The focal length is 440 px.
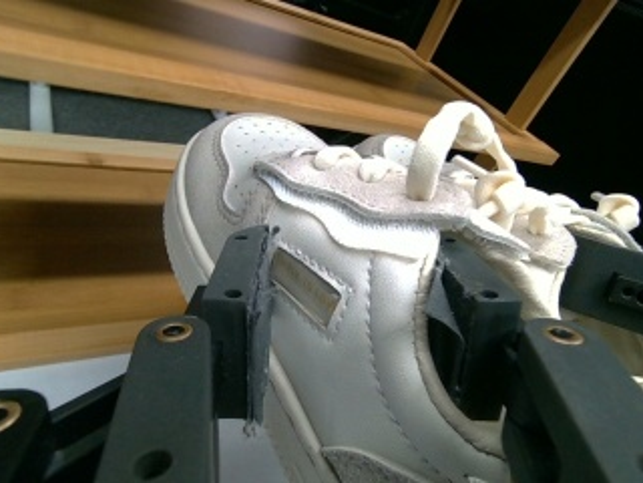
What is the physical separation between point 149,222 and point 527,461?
36.6 centimetres

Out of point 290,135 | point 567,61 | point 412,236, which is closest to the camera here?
point 412,236

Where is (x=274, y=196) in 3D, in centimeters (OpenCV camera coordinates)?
(-1.2, -1.1, 10.5)

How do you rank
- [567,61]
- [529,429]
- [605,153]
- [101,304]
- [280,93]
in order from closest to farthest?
1. [529,429]
2. [280,93]
3. [101,304]
4. [567,61]
5. [605,153]

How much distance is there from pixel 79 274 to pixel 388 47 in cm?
36.7

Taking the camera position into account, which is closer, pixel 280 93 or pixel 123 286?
pixel 280 93

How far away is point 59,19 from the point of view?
0.620 ft

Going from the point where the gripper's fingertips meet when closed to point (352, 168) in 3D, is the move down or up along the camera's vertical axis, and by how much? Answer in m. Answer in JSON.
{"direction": "up", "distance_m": 0.027}

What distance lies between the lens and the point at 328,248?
0.094 metres

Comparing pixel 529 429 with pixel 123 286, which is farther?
pixel 123 286

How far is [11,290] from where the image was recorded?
27.8cm

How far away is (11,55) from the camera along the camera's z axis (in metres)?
0.149

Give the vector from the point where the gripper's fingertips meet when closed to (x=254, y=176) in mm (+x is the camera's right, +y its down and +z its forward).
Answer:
(-24, -26, 9)

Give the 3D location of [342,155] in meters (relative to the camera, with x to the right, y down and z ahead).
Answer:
(0.006, -0.024, 0.122)

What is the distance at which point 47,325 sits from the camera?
0.271 meters

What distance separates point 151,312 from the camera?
31.1cm

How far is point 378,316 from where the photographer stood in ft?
0.282

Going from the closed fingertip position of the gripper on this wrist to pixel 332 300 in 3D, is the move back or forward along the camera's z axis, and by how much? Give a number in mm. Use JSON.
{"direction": "back", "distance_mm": 24}

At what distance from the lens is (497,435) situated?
0.078m

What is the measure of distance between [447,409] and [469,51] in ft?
4.937

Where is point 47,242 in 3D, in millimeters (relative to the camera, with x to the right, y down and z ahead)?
(-207, 1, 318)

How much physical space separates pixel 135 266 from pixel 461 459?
0.309m

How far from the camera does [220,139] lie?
142mm

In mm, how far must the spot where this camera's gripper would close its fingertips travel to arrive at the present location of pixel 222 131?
68

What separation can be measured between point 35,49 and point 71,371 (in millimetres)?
189

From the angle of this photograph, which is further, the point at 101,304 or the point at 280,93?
the point at 101,304
